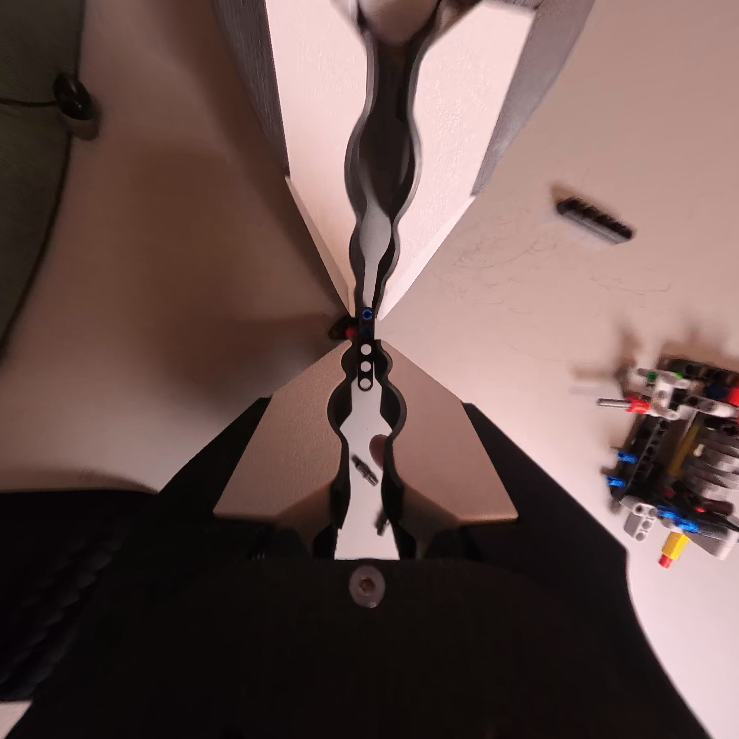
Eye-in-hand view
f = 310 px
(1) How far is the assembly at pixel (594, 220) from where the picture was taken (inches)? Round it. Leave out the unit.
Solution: 6
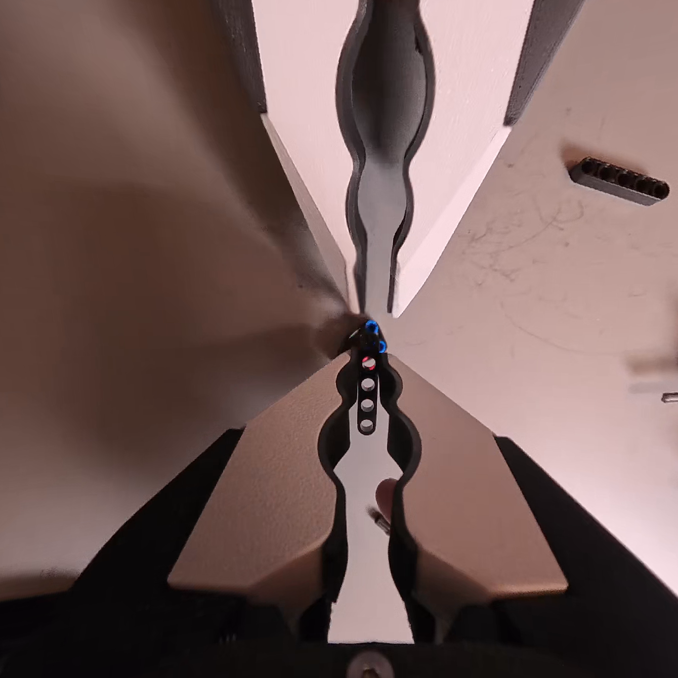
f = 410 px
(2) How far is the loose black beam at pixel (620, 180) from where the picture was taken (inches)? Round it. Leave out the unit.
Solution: 7
